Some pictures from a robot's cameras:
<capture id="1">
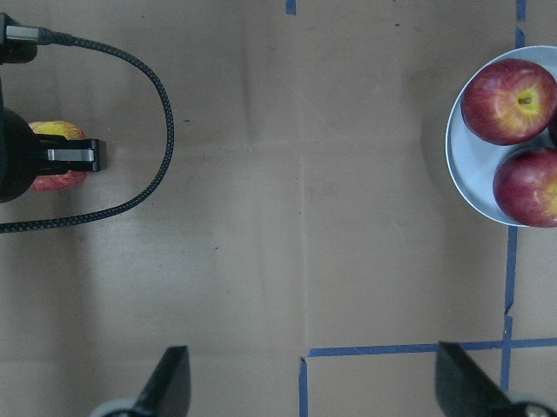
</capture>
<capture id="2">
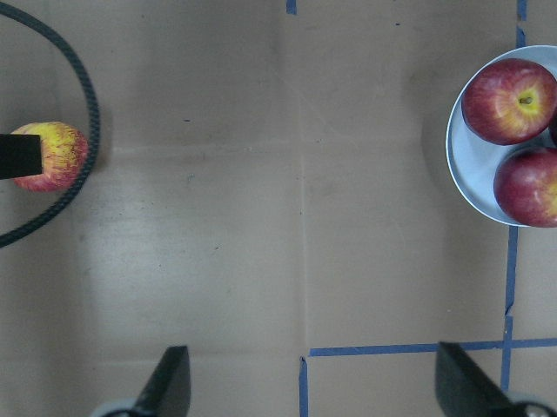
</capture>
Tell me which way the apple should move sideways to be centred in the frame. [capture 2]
left

